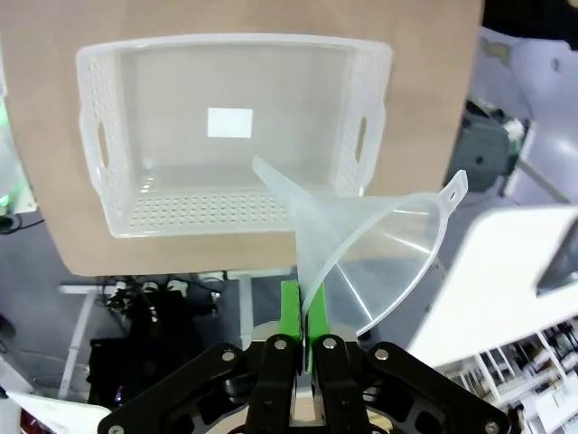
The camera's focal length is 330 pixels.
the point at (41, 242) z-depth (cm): 143
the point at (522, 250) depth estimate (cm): 62
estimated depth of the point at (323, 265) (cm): 12
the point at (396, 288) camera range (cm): 17
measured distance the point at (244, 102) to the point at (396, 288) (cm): 27
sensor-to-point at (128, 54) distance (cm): 29
